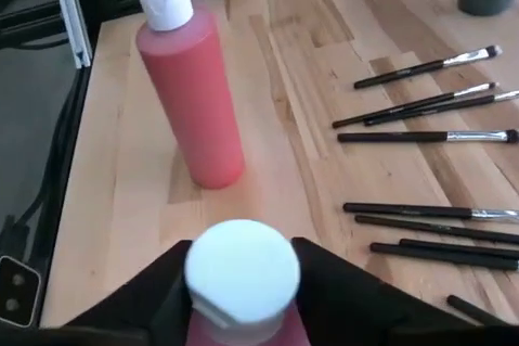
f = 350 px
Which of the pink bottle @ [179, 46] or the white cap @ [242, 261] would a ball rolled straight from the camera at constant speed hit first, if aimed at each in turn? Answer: The white cap
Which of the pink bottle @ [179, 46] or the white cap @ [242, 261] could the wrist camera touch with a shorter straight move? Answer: The white cap
